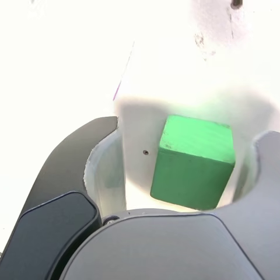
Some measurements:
| measured depth of the green cube at (192,163) | 12.4 centimetres |
| the green cube at (192,163) width (real) | 4.0 centimetres |
